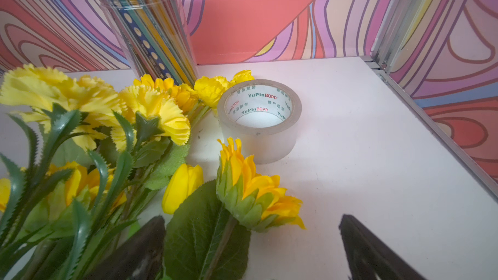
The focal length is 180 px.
the pencil jar located at (151, 28) offset left or right of the fingertips - left by 4.5 in
the sunflower located at (249, 181) forward separation from the gripper tips along the approach axis - 1.4 in
gripper-frame vertical shift to the pencil jar located at (151, 28) - up by 3.3 in
